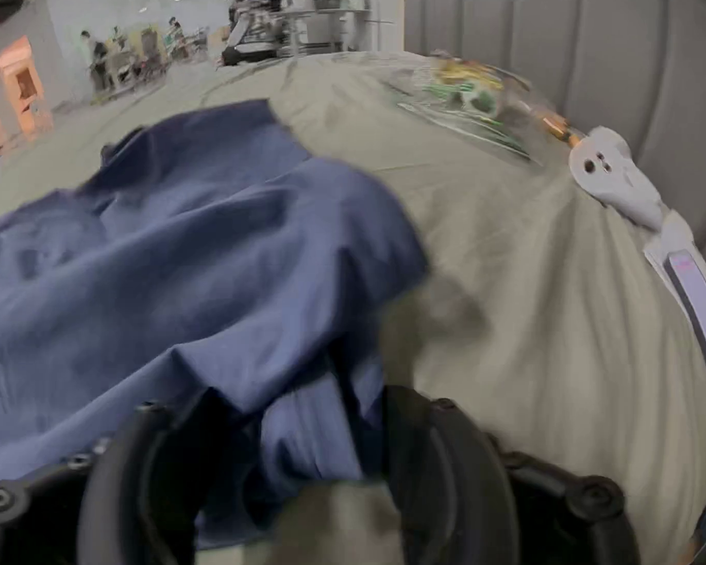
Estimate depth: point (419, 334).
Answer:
About 13.0cm
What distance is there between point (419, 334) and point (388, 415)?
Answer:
About 4.0cm
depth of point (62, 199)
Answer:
About 16.4cm
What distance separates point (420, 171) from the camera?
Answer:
About 21.7cm
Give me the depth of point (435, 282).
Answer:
About 14.9cm
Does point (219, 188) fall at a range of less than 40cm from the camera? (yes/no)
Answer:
Yes
